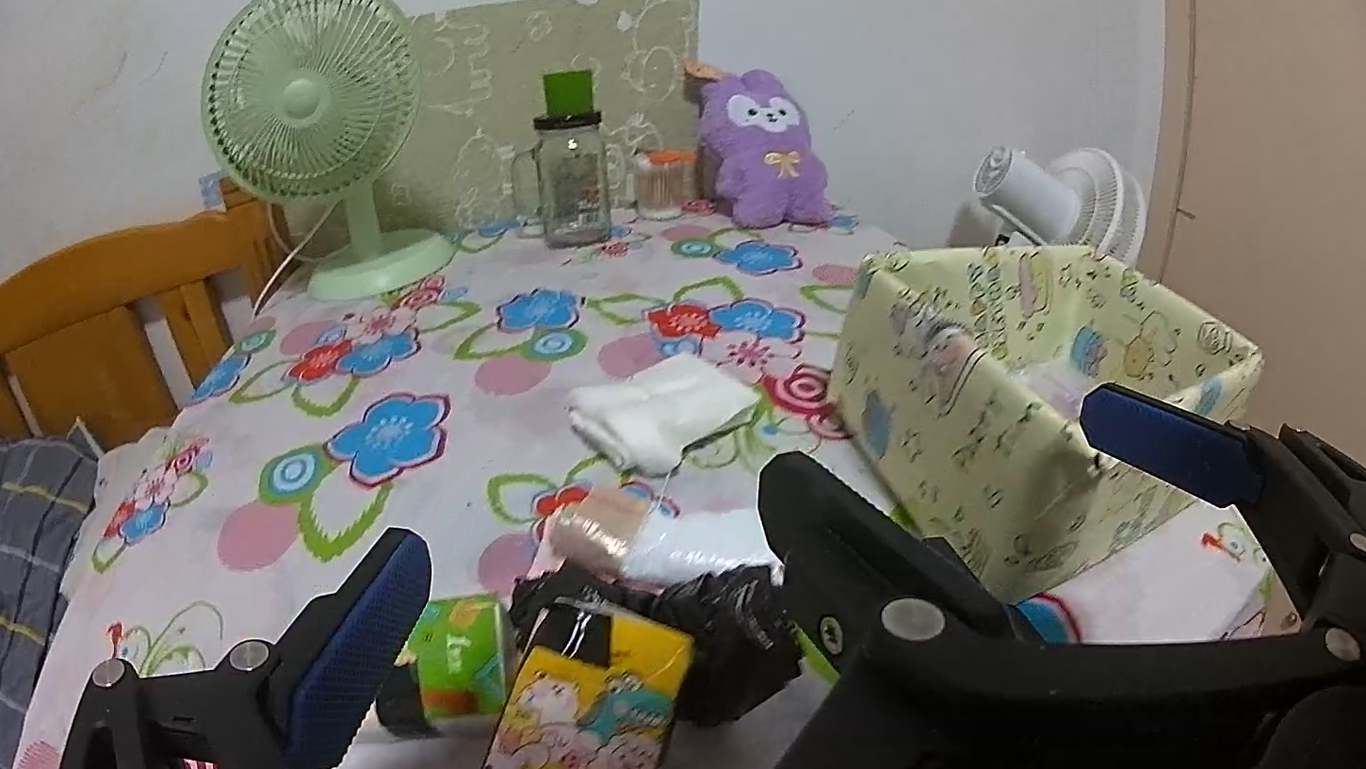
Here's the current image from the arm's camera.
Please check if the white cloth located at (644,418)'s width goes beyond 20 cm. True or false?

false

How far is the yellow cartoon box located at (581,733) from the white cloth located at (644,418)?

about 16.4 cm

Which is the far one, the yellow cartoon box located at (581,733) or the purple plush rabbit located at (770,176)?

the purple plush rabbit

